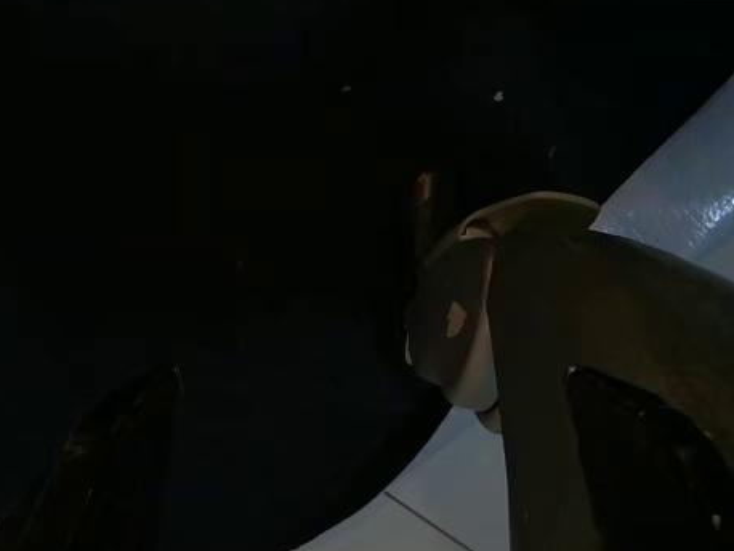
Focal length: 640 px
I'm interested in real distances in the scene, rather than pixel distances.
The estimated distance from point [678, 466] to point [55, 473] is 0.075 meters.
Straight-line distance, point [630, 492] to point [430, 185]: 0.505 meters.
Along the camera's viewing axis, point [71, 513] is 0.068 meters out.
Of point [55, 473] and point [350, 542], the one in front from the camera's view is point [55, 473].
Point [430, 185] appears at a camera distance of 0.583 meters.
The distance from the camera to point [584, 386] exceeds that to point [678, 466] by 0.028 meters.
